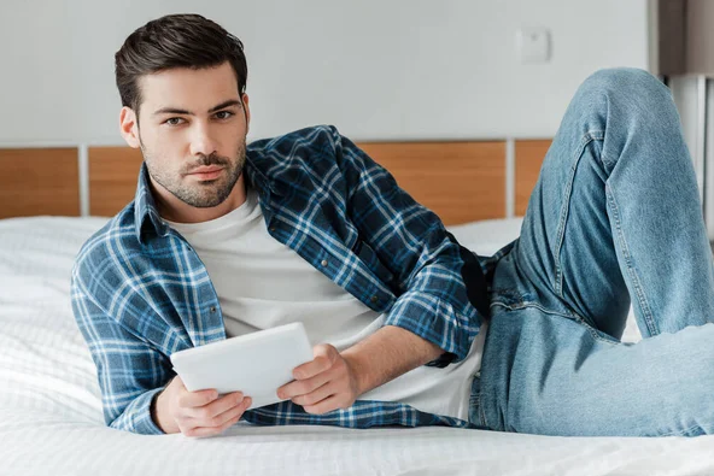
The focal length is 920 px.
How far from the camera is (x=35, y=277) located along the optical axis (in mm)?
2031

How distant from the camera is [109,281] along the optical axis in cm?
129

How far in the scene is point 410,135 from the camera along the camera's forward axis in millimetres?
2840

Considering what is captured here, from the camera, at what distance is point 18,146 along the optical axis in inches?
109

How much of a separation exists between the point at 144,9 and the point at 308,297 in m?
1.63

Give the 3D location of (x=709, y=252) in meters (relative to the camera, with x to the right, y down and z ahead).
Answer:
(0.46, 0.02, 1.22)

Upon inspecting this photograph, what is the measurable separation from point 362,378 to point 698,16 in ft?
6.39

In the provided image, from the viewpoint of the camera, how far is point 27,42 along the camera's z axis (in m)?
2.70

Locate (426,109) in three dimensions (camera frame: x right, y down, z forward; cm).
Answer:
(21, -39, 283)

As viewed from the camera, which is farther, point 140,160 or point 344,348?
point 140,160

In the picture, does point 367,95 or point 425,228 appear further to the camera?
point 367,95

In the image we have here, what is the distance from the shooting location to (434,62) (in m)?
2.80

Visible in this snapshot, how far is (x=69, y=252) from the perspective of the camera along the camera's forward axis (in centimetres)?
221

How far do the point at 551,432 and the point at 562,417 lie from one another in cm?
3

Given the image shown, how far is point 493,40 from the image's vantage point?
110 inches

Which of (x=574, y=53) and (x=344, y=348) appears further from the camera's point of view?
(x=574, y=53)

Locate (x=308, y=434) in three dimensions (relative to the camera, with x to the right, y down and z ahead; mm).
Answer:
(-63, 253, 1190)

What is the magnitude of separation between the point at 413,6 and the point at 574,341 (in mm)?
1704

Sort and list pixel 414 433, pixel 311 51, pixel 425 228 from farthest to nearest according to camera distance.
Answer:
1. pixel 311 51
2. pixel 425 228
3. pixel 414 433

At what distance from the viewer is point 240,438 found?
3.73ft

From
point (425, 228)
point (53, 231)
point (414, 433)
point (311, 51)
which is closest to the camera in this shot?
point (414, 433)

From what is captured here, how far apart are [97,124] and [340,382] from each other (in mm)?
1869

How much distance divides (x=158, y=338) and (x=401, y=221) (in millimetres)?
421
